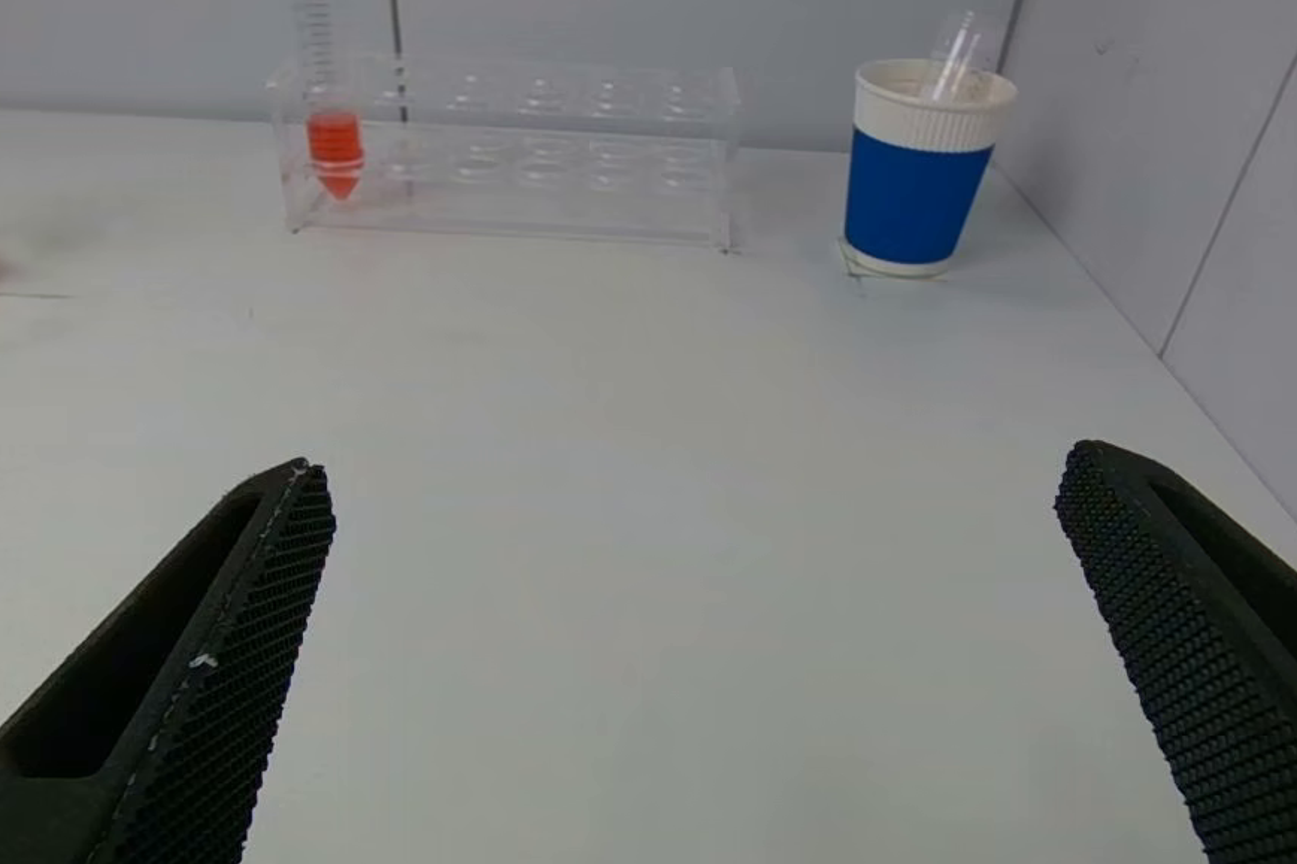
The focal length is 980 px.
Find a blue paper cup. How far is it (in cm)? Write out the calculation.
Pixel: (921, 141)
Endpoints: (920, 276), (934, 104)
Apparent size = sqrt((934 - 920)**2 + (276 - 104)**2) = 173 px
Actual size ~ 8.7 cm
Distance = focal length * actual size / apparent size = 980 * 8.7 / 173 = 49.3 cm
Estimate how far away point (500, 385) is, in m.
0.40
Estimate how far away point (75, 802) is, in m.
0.07
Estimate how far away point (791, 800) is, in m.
0.25
